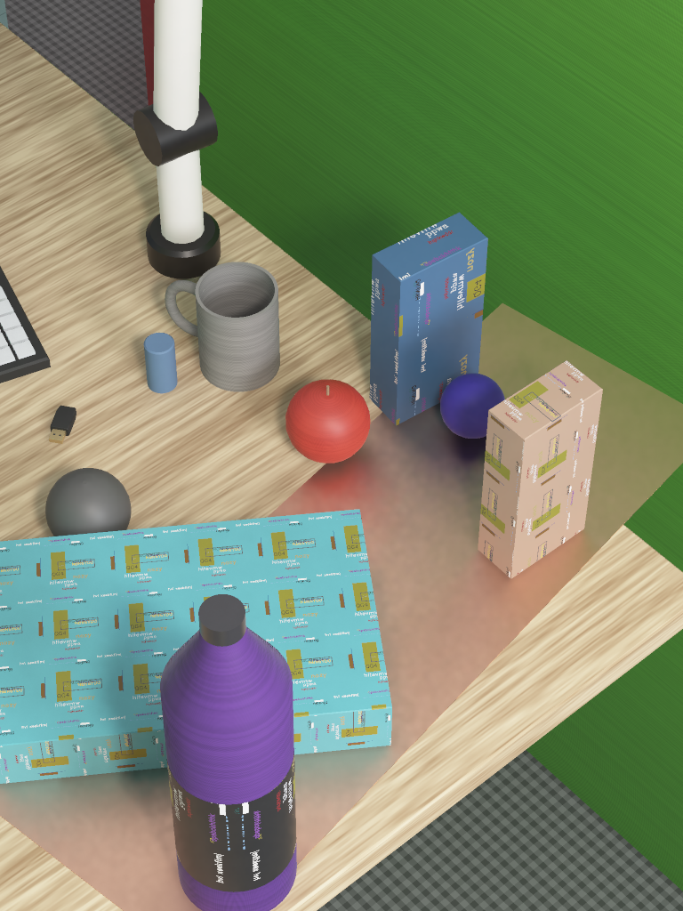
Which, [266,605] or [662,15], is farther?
[662,15]

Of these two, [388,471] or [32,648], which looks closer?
[32,648]

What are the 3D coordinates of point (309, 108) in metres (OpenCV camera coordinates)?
(-0.035, -0.380, 2.432)

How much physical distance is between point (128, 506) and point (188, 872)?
1.141ft

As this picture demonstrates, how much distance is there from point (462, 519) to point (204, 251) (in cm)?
37.3

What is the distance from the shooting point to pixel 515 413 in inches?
67.65

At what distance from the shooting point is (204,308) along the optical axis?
1911mm

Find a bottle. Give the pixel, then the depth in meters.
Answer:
(230, 763), 1.468 meters

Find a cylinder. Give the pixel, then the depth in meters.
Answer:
[160,362], 1.937 meters

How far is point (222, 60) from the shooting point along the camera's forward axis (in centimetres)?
252.8

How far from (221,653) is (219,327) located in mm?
545

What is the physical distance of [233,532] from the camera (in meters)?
1.80

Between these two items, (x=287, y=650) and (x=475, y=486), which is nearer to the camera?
(x=287, y=650)

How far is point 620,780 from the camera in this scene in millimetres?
2666

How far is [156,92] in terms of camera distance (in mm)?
1917

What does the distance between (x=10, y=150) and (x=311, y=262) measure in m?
0.52

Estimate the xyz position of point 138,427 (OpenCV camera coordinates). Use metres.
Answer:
(-0.177, -0.024, 1.942)

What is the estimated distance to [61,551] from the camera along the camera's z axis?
1.78 metres

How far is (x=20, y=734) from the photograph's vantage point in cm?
166.6
